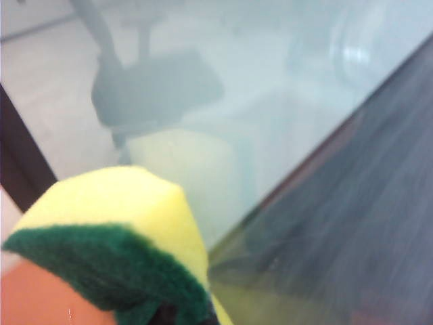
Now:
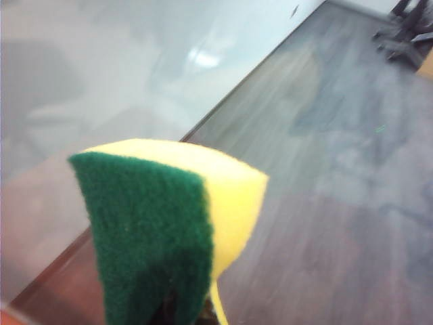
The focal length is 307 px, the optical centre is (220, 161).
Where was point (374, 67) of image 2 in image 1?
out of view
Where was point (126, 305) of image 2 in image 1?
on the gripper
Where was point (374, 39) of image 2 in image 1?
out of view
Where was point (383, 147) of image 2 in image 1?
out of view
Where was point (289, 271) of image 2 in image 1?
out of view
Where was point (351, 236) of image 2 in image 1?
out of view
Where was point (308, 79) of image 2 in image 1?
out of view
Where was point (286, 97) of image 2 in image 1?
out of view
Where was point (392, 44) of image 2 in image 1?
out of view
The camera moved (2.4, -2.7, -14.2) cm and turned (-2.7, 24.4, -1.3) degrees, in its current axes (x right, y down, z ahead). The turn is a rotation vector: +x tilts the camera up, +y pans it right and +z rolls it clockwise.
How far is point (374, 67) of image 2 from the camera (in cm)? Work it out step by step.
Same point in image 1: out of view, so can't triangulate
Depth ~ 371.0 cm
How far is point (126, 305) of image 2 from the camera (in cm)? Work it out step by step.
Same point in image 1: it moves with the camera, so can't triangulate
Depth ~ 9.9 cm
